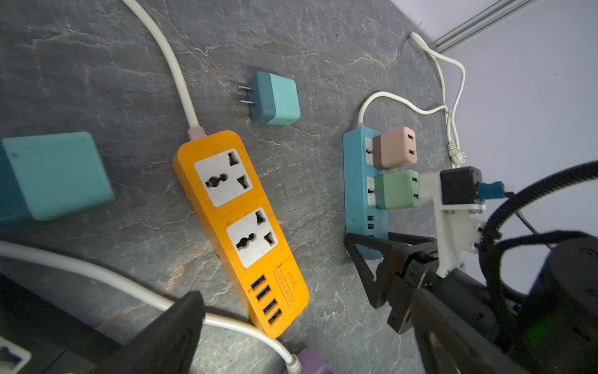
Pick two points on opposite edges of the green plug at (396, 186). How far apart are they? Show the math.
Physical span: about 4.1 cm
Edges: (395, 172), (399, 208)
Span in the image = sqrt((399 - 395)^2 + (208 - 172)^2) = 36 px
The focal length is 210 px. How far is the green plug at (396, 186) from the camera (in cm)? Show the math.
Depth = focal length * physical span / span in the image = 210 * 4.1 / 36 = 23.9 cm
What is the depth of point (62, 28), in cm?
14.1
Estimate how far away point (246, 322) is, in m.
0.181
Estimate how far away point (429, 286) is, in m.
0.189
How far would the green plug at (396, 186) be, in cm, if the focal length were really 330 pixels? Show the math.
Depth = focal length * physical span / span in the image = 330 * 4.1 / 36 = 37.6 cm
